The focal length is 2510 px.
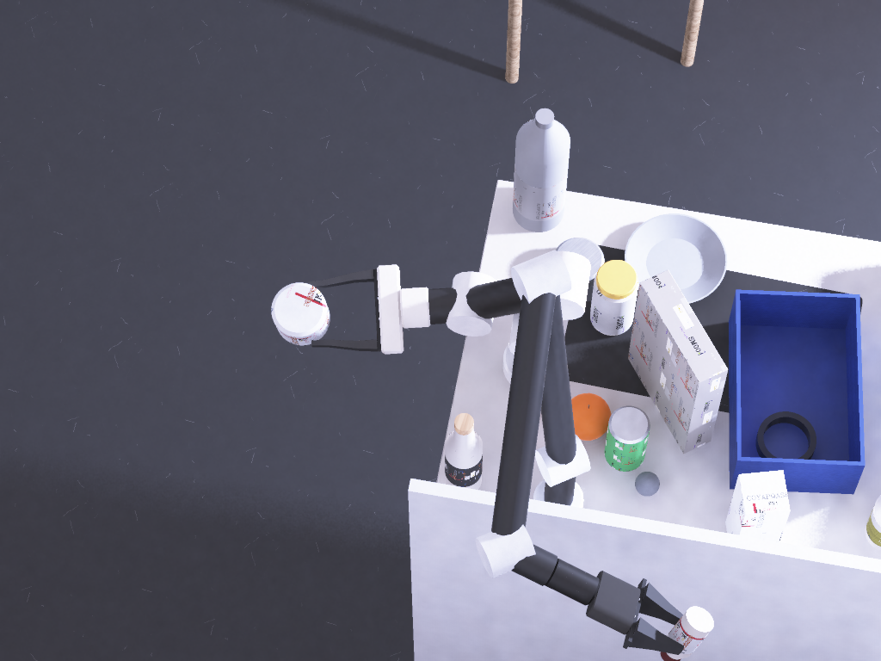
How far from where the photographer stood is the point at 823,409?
13.457 feet

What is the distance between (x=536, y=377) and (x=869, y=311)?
35.41 inches

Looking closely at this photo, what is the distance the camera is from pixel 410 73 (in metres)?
5.393

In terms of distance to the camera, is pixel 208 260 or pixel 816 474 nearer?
pixel 816 474

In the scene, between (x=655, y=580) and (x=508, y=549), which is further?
(x=655, y=580)

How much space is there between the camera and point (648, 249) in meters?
4.227

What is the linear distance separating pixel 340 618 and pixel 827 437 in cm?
119.7

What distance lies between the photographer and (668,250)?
13.869 feet

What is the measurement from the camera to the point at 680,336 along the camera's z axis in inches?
151.69

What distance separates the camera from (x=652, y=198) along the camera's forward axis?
5259 millimetres

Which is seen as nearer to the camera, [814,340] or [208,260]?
[814,340]

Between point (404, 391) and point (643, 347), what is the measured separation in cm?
111.6

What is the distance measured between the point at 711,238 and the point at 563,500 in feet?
1.852

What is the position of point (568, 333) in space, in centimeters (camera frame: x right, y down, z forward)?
(21.2, 0.5, 416.5)

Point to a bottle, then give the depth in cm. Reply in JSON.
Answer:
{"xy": [690, 632], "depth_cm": 350.2}

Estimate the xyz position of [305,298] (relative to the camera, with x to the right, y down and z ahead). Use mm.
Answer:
(-217, -52, 4042)

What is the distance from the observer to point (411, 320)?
4056mm

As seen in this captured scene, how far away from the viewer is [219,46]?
542.4 cm
